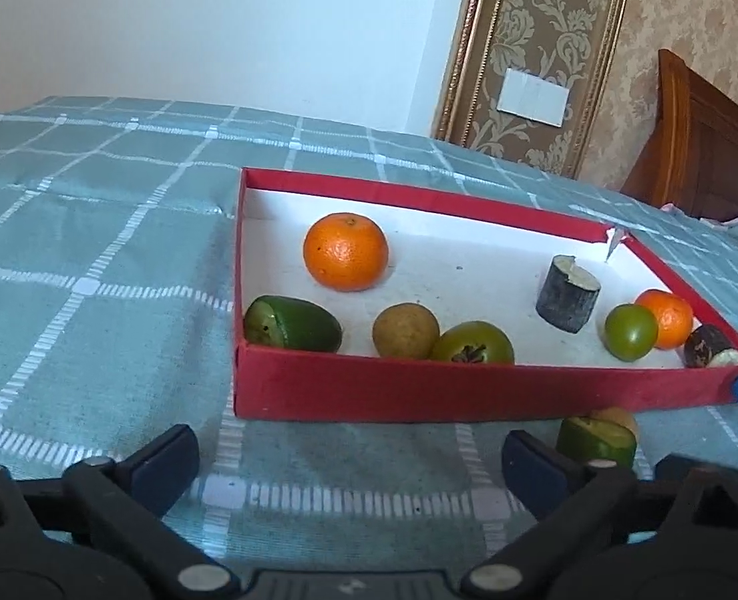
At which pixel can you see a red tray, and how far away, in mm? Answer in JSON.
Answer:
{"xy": [431, 390], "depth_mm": 177}

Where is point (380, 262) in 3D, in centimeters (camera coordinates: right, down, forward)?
(0.6, -1.9, 25.5)

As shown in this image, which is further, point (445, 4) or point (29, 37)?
point (445, 4)

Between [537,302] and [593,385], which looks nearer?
[593,385]

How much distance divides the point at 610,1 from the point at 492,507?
1116mm

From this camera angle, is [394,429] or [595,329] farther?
[595,329]

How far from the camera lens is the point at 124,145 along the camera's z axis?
1.339 feet

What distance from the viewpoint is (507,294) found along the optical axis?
30.5 cm

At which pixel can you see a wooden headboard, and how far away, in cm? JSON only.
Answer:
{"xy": [717, 152], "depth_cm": 114.8}

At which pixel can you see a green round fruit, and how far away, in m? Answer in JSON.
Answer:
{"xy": [630, 331], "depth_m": 0.258}

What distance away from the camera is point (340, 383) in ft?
0.55

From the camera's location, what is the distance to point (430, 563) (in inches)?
5.36

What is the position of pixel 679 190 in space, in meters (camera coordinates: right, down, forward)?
(0.807, -0.288, 1.087)

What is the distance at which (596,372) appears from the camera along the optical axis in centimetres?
19.0

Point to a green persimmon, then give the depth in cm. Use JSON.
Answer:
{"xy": [472, 344], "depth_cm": 18.8}

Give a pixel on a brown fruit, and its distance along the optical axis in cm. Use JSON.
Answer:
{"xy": [405, 331], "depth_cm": 20.1}

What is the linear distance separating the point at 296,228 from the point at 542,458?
235mm

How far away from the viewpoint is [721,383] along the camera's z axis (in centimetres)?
23.4

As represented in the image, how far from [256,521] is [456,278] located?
8.09 inches

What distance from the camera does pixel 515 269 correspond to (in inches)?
13.35

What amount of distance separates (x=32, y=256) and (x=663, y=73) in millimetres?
1358

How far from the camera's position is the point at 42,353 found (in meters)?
0.17
